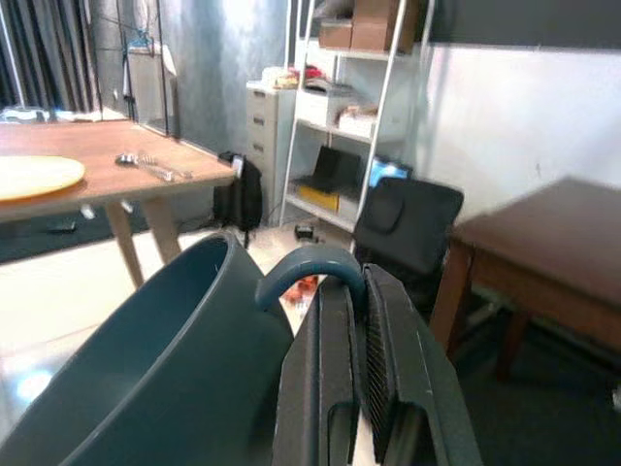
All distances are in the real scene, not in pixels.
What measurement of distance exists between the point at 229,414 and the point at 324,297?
0.038 m

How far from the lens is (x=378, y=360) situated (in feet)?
0.245

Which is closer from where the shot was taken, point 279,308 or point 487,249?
point 279,308

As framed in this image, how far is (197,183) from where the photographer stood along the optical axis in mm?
706

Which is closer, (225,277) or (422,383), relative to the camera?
(422,383)

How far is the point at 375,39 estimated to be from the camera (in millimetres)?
1504

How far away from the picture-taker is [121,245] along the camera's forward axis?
3.801ft

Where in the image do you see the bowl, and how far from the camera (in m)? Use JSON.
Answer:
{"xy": [166, 359], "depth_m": 0.088}

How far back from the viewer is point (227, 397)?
96 mm

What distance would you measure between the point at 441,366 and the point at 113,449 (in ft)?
0.235

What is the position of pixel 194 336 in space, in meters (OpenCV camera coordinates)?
(-0.027, 0.026, 0.092)

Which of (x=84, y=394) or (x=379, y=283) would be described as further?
(x=84, y=394)

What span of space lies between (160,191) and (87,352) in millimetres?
520

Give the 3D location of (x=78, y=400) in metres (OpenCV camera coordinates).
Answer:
(-0.102, 0.076, 0.172)

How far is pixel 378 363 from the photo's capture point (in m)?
0.074

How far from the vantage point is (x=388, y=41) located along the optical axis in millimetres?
1480

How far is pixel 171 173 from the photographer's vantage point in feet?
2.315
